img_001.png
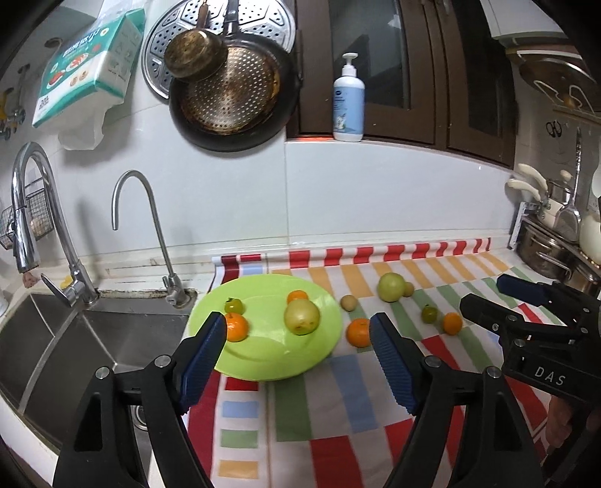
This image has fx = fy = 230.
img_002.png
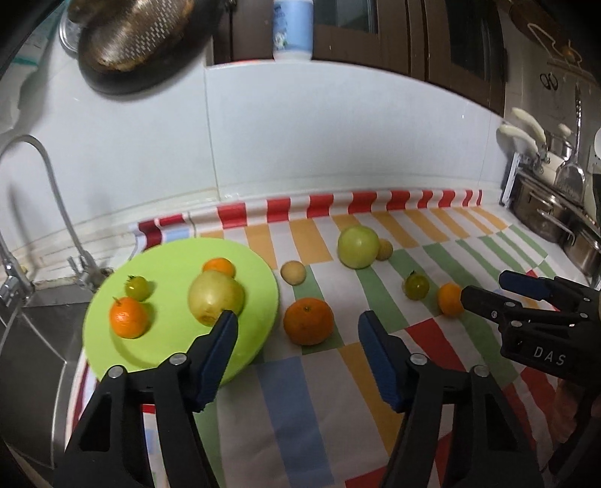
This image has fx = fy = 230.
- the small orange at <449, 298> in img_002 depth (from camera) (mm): 189
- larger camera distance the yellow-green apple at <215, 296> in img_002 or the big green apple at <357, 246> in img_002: big green apple
